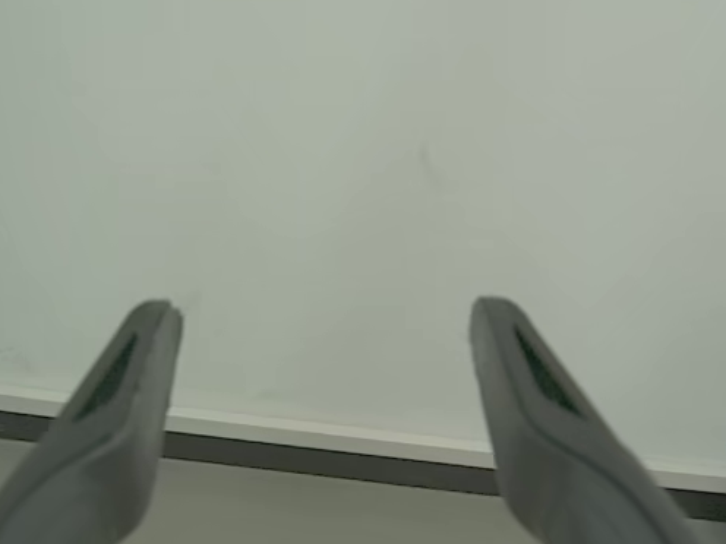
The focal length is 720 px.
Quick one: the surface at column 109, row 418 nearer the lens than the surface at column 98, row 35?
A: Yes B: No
A
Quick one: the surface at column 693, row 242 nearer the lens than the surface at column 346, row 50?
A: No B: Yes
A
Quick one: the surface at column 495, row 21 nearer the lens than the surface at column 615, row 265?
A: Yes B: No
A
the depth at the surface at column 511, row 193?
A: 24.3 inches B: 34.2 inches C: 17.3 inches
A
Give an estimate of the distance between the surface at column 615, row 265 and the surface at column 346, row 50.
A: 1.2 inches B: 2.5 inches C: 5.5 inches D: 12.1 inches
D
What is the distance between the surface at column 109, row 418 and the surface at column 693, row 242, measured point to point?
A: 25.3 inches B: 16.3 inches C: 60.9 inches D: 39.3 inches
A
